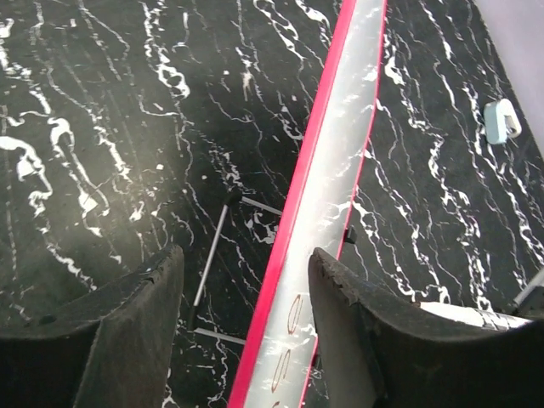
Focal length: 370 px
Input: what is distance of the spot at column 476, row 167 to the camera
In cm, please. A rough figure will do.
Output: 59
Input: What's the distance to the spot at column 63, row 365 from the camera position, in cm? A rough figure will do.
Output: 5
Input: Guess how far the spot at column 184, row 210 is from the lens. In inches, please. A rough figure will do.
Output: 15
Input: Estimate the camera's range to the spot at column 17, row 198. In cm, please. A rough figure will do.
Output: 32
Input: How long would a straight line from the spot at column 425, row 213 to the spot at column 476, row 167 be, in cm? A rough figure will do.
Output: 14
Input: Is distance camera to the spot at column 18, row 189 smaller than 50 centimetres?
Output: yep
